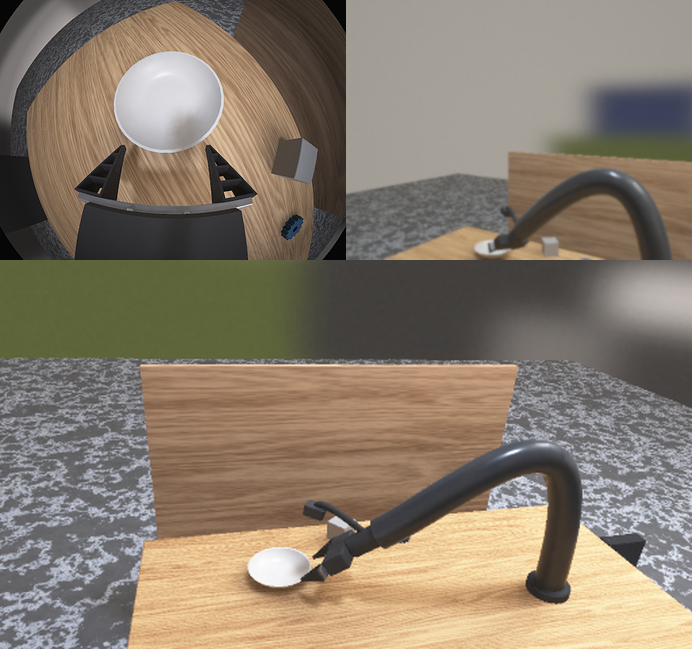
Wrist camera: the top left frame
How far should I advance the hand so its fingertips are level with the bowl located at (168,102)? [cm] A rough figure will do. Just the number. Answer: 6
